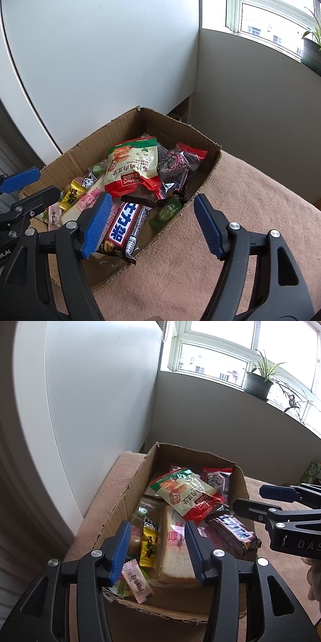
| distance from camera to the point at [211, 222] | 79 millimeters |
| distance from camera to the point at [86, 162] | 230 millimeters |
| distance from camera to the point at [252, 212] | 196 millimeters |
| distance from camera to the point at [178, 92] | 549 millimeters |
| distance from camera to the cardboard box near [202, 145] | 215 millimeters |
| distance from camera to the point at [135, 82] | 343 millimeters |
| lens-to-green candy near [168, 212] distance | 196 millimeters |
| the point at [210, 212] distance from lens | 87 millimeters |
